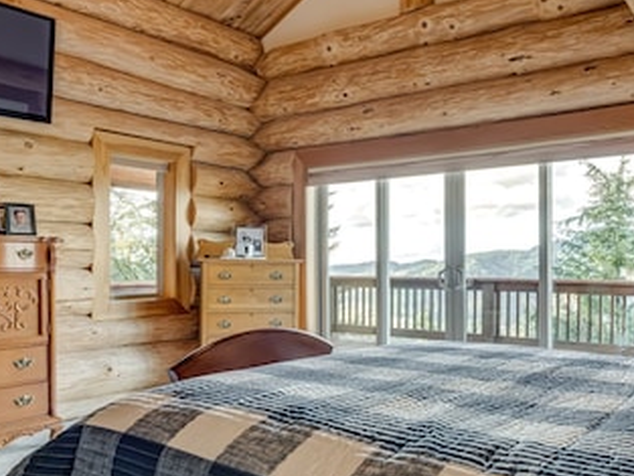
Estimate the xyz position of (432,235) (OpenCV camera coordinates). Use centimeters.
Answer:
(90, -1, 461)

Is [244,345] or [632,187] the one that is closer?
[244,345]

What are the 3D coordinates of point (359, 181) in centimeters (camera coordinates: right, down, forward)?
(37, -45, 493)

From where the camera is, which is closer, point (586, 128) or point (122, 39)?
point (586, 128)

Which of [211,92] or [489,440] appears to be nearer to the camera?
[489,440]

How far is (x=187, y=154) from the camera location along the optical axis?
5.03m

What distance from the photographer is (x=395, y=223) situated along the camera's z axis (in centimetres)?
486

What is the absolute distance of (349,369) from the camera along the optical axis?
2.04 metres

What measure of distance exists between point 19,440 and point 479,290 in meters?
3.20

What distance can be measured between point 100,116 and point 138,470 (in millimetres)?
3574

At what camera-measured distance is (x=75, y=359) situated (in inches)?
175

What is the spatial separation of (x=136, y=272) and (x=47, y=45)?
5.40 ft

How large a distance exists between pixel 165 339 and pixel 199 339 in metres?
0.25

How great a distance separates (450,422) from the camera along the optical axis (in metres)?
1.32

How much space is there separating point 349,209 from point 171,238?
140 cm

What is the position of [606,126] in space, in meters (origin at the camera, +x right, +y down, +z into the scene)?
(1.76, -0.68, 3.52)

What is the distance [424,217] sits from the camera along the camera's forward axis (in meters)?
4.67

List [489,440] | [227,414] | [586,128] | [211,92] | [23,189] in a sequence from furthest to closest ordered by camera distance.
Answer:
[211,92], [23,189], [586,128], [227,414], [489,440]

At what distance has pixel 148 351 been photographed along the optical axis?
4838 mm

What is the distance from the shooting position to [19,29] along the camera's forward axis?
13.3 feet

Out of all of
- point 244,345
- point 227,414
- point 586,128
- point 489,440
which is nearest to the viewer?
point 489,440

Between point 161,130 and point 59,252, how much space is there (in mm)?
1140

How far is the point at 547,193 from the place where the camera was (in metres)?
4.00
